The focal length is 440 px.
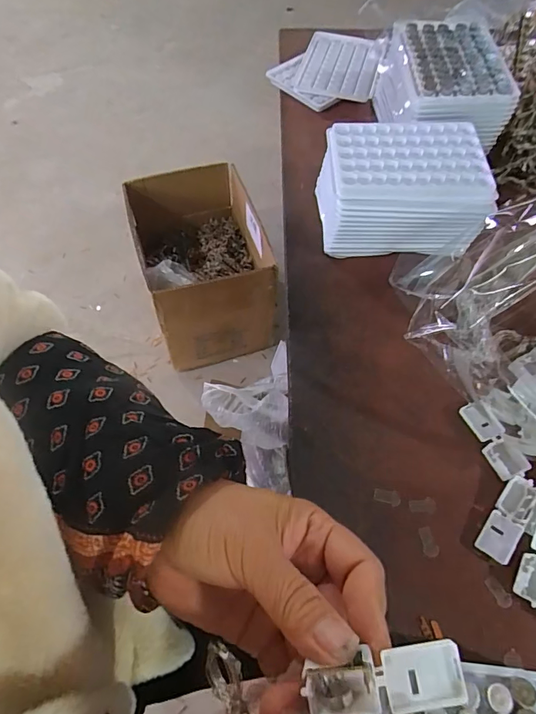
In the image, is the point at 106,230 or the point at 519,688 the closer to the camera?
the point at 519,688

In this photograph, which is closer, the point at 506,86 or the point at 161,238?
the point at 506,86

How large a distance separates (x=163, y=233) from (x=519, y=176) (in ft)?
3.083

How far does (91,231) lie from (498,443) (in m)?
1.446

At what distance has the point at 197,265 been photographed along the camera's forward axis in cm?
116.7

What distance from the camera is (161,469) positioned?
216 millimetres

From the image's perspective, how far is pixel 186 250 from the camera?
119.5cm

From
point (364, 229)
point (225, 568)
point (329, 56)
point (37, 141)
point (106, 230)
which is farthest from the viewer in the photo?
point (37, 141)

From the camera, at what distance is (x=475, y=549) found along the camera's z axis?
274 mm

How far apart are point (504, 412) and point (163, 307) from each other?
2.471ft

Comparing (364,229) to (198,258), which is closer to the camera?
(364,229)

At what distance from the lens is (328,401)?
12.90 inches

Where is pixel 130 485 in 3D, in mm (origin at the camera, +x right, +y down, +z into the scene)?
(-67, 63, 212)

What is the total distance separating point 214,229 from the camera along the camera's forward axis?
121.5 centimetres

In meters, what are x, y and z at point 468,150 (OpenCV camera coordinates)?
(0.168, -0.173, 0.365)

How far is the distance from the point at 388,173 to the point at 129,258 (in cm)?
111.9

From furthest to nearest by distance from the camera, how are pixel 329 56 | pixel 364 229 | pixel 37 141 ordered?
pixel 37 141
pixel 329 56
pixel 364 229

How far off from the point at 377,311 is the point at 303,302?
63 millimetres

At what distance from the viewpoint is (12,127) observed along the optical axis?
5.488ft

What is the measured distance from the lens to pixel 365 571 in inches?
7.51

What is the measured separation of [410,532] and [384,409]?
0.284ft

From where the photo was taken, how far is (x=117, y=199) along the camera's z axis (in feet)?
5.140

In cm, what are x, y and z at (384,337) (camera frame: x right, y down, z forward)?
(9.5, -1.6, 35.5)
